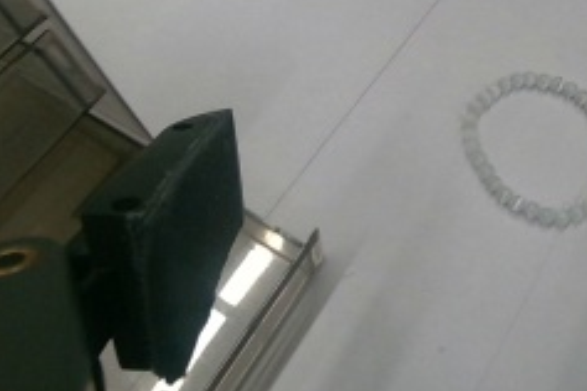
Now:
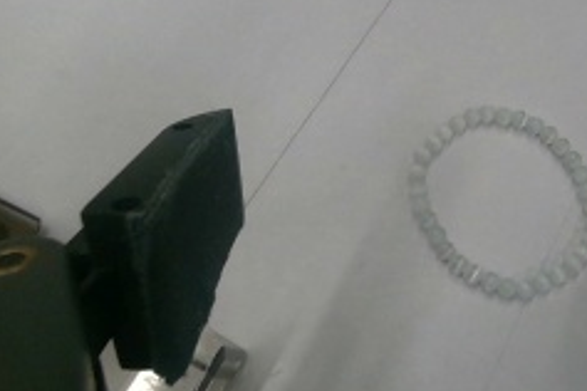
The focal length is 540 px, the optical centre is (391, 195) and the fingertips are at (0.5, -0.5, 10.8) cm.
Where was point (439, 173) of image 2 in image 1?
[488, 123]
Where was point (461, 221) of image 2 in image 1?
[507, 161]
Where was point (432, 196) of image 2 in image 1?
[482, 140]
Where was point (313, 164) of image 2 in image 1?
[381, 112]
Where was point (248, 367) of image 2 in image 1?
[325, 268]
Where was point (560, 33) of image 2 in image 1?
out of view
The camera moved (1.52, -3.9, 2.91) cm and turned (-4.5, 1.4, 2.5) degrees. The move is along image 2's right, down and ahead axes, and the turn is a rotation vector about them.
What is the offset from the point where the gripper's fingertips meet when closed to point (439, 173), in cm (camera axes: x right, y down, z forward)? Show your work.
Same point in image 1: (488, 123)
Lens distortion: small
With the camera's turn undone = (488, 123) rotated by (4.5, -1.4, -2.5) degrees = (472, 76)
Parallax in y = 76 - 173 = -97 px
Pixels from centre = 76 - 195 = -119 px
Depth = (focal length * move down - pixels from centre * move ahead) / parallax = (540 * (-3.9) - (-119) * 2.91) / (-97) = (-2106 - (-346.29)) / (-97) = -1759.71 / (-97) = 18.1 cm
Right of the camera = (x - centre x) * depth / focal length = (439 - 391) * 18.1 / 540 = 1.6 cm
Down from the camera = (y - centre y) * depth / focal length = (173 - 195) * 18.1 / 540 = -0.7 cm
Offset = (right, down, depth) - fingertips = (1.6, -0.7, 18.1) - (0.5, -0.5, 10.8) = (1.1, -0.2, 7.3) cm
If I closed now, would that point be between the fingertips? no
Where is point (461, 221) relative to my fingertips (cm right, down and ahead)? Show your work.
Same point in image 1: (507, 161)
Lens distortion: small
With the camera's turn undone = (507, 161) rotated by (4.5, -1.4, -2.5) degrees = (492, 114)
Parallax in y = 114 - 221 = -107 px
Pixels from centre = 114 - 195 = -81 px
Depth = (focal length * move down - pixels from centre * move ahead) / parallax = (540 * (-3.9) - (-81) * 2.91) / (-107) = (-2106 - (-235.71)) / (-107) = -1870.29 / (-107) = 17.5 cm
Right of the camera = (x - centre x) * depth / focal length = (461 - 391) * 17.5 / 540 = 2.3 cm
Down from the camera = (y - centre y) * depth / focal length = (221 - 195) * 17.5 / 540 = 0.8 cm
Offset = (right, down, depth) - fingertips = (2.3, 0.8, 17.5) - (0.5, -0.5, 10.8) = (1.8, 1.3, 6.7) cm
If I closed now, would that point be between the fingertips? no
